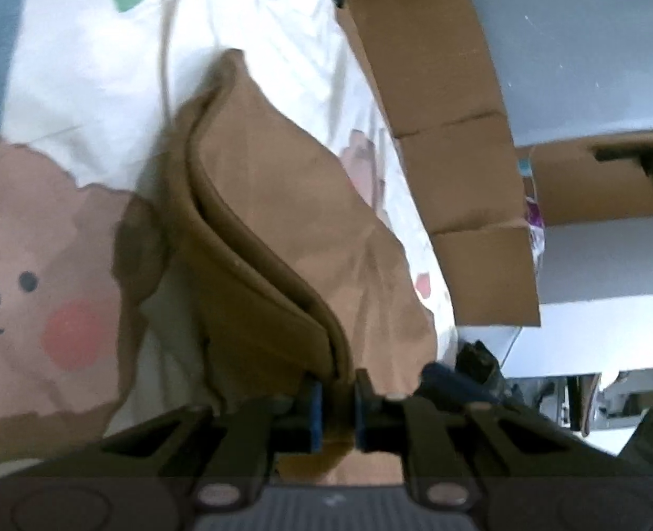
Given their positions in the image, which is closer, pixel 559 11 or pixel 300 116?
pixel 300 116

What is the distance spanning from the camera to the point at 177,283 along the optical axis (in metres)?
0.240

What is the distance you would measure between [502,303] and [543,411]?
2.003 ft

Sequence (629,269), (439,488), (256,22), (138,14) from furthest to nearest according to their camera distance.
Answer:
(629,269) > (256,22) > (138,14) > (439,488)

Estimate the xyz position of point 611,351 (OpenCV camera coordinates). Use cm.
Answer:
(71.4, 20.5, 76.1)

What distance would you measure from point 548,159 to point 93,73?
1.029 meters

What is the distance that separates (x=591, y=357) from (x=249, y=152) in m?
0.939

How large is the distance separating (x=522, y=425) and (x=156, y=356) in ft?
0.678

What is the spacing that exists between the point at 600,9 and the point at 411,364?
750 millimetres

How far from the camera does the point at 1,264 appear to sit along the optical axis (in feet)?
0.465

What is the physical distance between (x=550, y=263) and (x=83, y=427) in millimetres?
893

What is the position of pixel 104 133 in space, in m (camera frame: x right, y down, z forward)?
(-0.136, -0.083, 0.201)

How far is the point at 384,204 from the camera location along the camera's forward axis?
548mm

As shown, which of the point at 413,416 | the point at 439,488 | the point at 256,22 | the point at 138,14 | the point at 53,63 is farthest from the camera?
the point at 256,22

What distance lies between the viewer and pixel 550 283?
0.754 metres

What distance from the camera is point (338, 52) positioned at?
0.466m

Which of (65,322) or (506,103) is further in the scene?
(506,103)

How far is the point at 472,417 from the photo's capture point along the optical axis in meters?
0.084

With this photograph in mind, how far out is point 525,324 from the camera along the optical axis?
0.732m

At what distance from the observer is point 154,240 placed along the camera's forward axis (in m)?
0.229

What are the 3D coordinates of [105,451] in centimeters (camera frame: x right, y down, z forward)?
(-4.7, 3.8, 6.6)

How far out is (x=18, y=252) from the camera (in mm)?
150

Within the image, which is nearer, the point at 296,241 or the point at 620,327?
the point at 296,241
